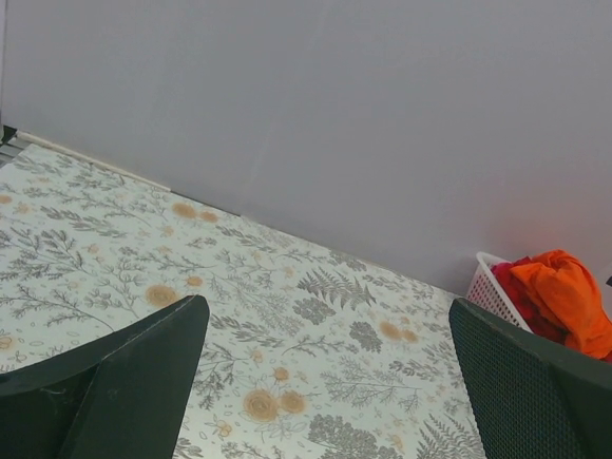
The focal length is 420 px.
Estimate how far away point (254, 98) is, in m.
0.648
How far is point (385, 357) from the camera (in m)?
0.625
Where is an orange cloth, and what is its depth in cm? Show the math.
Location: (561, 287)
Endpoints: (539, 255), (608, 355)
Apparent span = sqrt((608 - 539)^2 + (355 - 255)^2) = 121 px
Actual span ≈ 20.9 cm
Distance = focal length * actual span / apparent span = 420 * 20.9 / 121 = 72.5 cm
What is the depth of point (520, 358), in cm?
9.4
